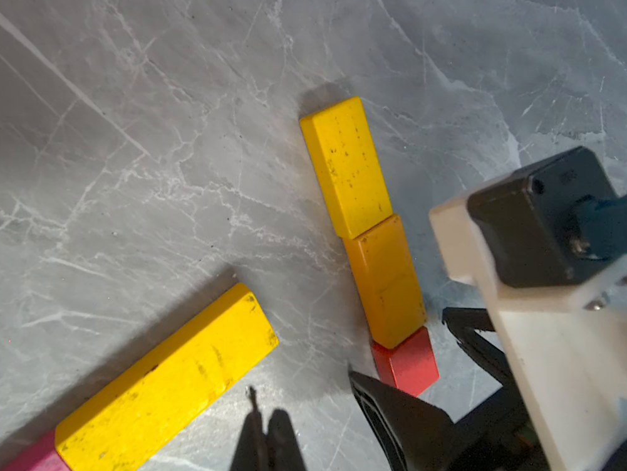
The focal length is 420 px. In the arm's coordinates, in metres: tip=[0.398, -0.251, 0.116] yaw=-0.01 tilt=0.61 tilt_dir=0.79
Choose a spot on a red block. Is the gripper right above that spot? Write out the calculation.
Red block: at (406, 367)
Going straight down, the gripper lands at: (171, 310)
Offset right in the image: about 0.122 m
Offset up in the image: about -0.043 m
Image right, in the arm's axes = (cos(yaw), sin(yaw)) = (cos(-0.01), sin(-0.01)) = (1.000, -0.010)
Image up, in the arm's axes = (-sin(yaw), cos(yaw)) = (0.010, 1.000)
Move = offset right * image right + offset up * image up = 0.122 * (1.000, -0.010) + (-0.043) * (0.010, 1.000) = (0.122, -0.044) m
Target = tip + move = (0.398, -0.251) + (0.122, -0.044) = (0.520, -0.295) m
Distance to move = sqrt(0.122^2 + (-0.044)^2) = 0.130 m
Lined up (within 0.02 m)? 0.130 >= 0.02, so no
